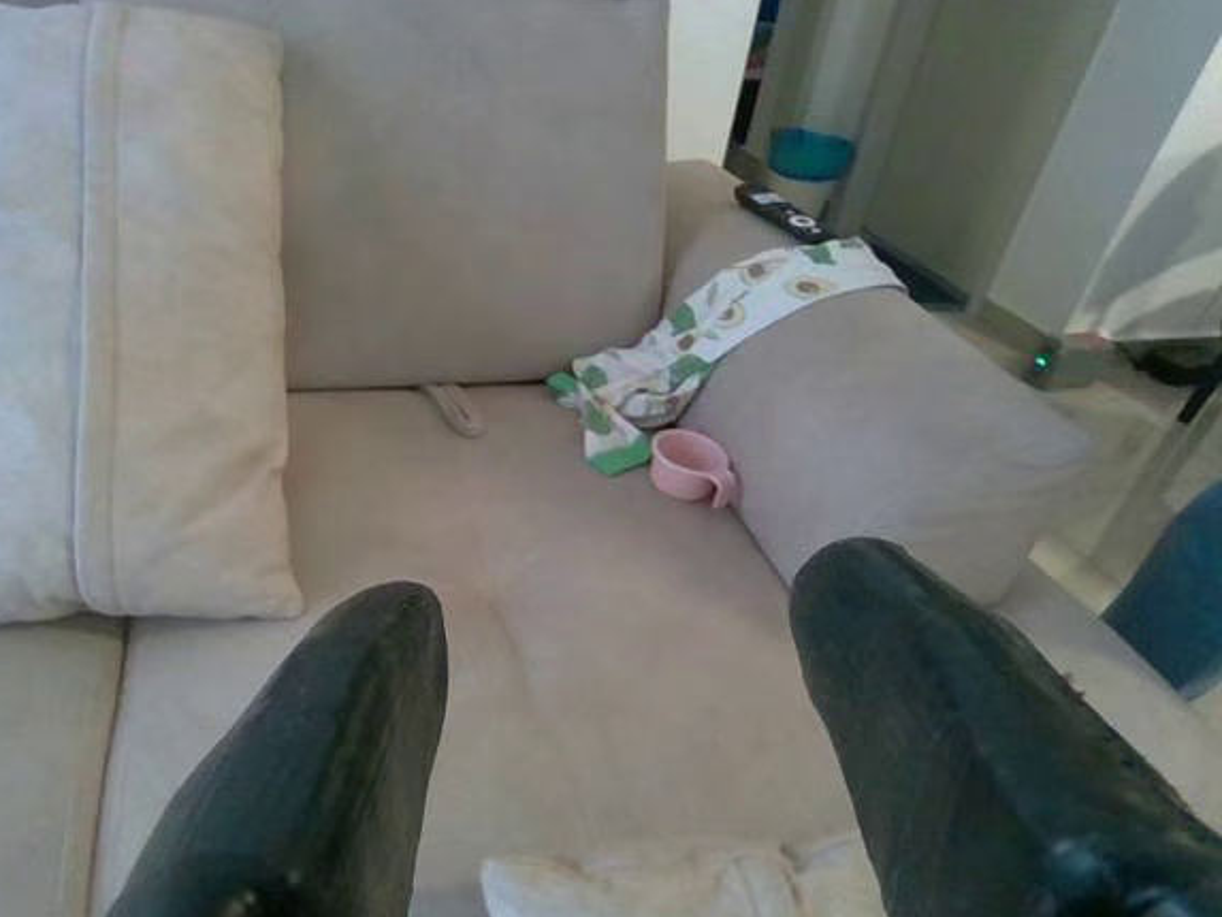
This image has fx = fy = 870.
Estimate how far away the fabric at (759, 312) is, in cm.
98.3
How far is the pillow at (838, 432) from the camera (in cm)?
82.9
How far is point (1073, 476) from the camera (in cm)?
74.4
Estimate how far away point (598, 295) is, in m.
0.999
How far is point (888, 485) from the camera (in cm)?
74.0
